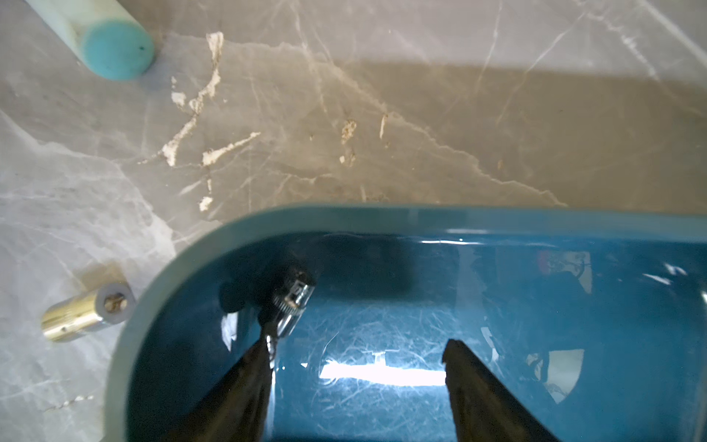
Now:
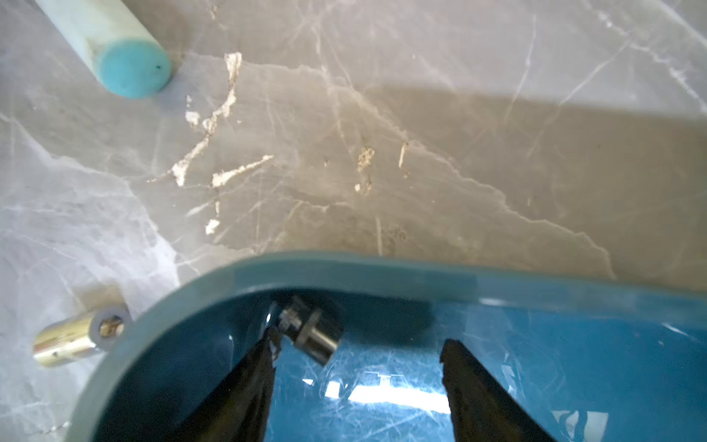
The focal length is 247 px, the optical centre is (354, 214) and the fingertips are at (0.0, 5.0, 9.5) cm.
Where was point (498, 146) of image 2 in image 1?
[471, 114]
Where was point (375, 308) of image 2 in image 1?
[364, 269]
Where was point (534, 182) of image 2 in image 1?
[503, 146]
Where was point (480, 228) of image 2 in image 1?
[456, 191]
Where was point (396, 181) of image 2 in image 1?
[378, 151]
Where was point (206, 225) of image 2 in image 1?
[200, 203]
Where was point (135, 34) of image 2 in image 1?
[116, 15]
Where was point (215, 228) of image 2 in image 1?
[209, 205]
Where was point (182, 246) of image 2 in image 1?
[177, 224]
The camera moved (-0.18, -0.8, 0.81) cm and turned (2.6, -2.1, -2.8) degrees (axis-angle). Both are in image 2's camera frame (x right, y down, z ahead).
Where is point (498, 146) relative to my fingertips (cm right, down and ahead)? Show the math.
Match in image 1: (471, 114)
Lens distortion: small, but non-square pixels can throw off triangulation
Depth ≈ 10.4 cm
Right of the camera ≈ 6.1 cm
Down from the camera ≈ -2.7 cm
From the fingertips = (right, down, depth) - fingertips = (6.1, -2.7, 10.4) - (0.0, 5.0, 9.5) = (6.1, -7.7, 0.9) cm
Is that point where the fingertips would close? no
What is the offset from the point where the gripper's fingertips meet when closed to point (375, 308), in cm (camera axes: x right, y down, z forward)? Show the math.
Match in image 1: (364, 269)
Lens distortion: small
Corrected for the turn = (364, 269) rotated by (-2.6, 2.1, 2.8) degrees = (370, 282)
Disparity in y = 282 - 308 = -26 px
Pixels from centre = 282 - 214 = 68 px
Depth = (focal length * move down - pixels from centre * move ahead) / disparity = (247 * (-0.8) - 68 * 0.81) / (-26) = (-197.6 - 55.08) / (-26) = -252.68 / (-26) = 9.7 cm
Right of the camera ≈ 0.8 cm
Down from the camera ≈ 3.4 cm
From the fingertips = (right, down, depth) - fingertips = (0.8, 3.4, 9.7) - (0.0, 5.0, 9.5) = (0.8, -1.6, 0.2) cm
Is that point where the fingertips would close? maybe
